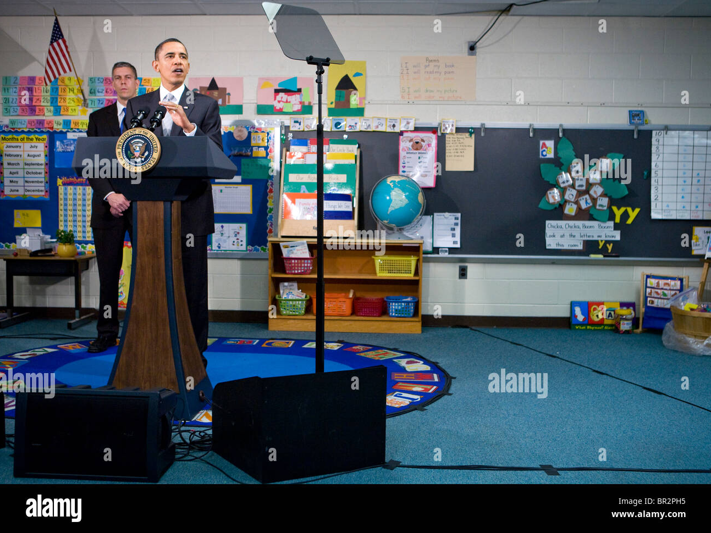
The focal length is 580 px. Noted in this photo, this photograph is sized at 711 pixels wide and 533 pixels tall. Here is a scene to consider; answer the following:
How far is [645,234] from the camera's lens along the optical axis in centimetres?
473

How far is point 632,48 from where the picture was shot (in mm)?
4663

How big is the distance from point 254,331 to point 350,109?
77.1 inches

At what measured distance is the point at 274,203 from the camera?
477cm

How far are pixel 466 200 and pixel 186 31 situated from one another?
2699 mm

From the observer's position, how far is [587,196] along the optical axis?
4714mm

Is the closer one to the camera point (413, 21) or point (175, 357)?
point (175, 357)

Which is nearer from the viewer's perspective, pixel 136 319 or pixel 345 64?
pixel 136 319

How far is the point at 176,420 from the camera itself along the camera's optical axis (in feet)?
7.79

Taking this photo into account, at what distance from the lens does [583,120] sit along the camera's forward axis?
4698mm

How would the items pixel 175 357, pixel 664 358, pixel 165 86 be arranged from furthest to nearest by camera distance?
pixel 664 358 → pixel 165 86 → pixel 175 357

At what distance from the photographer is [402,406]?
8.75 feet

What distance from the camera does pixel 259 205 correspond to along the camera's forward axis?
4797 mm

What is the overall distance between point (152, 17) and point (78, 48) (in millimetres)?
666

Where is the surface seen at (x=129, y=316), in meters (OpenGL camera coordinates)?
(-0.92, -0.20, -2.34)

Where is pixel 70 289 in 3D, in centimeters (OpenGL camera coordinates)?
(-243, -20, -490)

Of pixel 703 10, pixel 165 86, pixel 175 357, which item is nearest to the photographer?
pixel 175 357

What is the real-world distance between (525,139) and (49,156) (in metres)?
3.96

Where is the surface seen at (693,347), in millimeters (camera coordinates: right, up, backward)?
(2287, -549, -3893)

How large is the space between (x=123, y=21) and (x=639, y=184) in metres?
4.45

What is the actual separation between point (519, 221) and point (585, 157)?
2.44 feet

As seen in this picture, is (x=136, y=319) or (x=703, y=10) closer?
(x=136, y=319)

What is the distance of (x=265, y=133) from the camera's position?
475 cm
